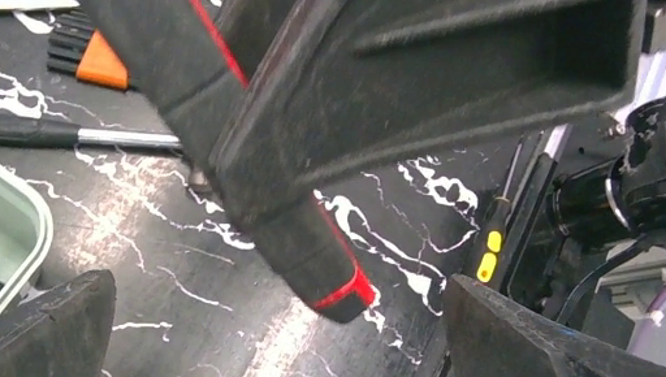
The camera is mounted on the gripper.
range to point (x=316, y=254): 0.126 m.
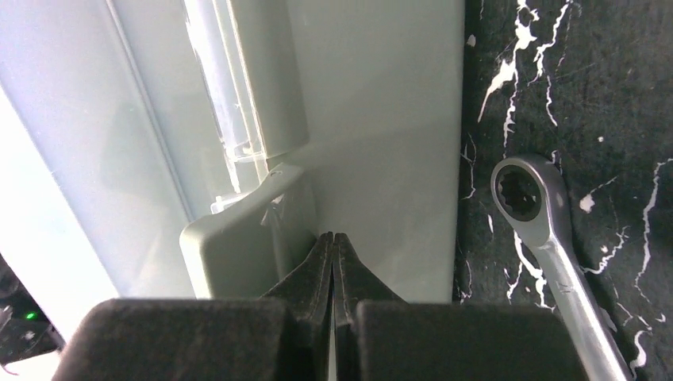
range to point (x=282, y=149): 0.147 m.
